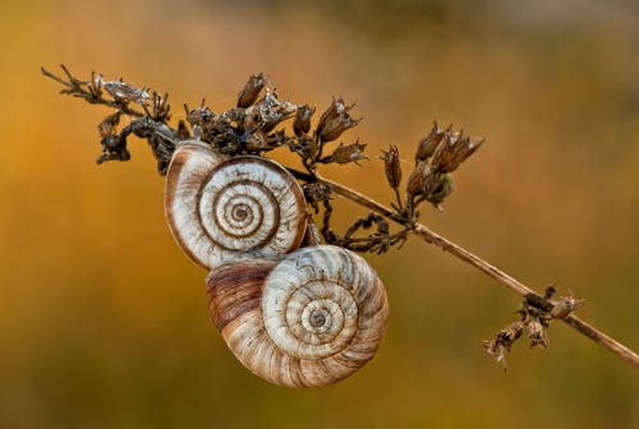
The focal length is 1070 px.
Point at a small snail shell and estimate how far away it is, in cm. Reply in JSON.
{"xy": [300, 314], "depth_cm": 9.8}
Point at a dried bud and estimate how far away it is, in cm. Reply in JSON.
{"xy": [504, 342], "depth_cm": 9.6}
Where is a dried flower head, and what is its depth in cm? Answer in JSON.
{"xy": [335, 120], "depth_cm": 9.8}
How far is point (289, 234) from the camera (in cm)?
9.8
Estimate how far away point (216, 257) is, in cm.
9.9
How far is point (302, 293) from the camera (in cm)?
9.7
